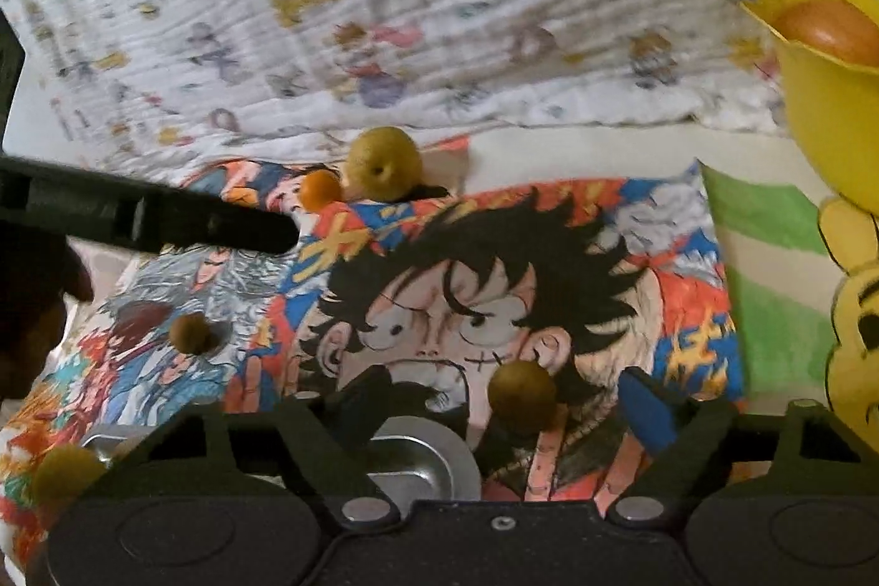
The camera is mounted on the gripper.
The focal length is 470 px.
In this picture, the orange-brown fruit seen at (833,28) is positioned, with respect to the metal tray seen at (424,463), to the right.
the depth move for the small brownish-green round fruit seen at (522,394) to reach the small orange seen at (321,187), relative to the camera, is farther
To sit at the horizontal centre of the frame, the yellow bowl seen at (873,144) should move left.
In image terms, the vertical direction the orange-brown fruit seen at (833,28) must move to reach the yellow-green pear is down.
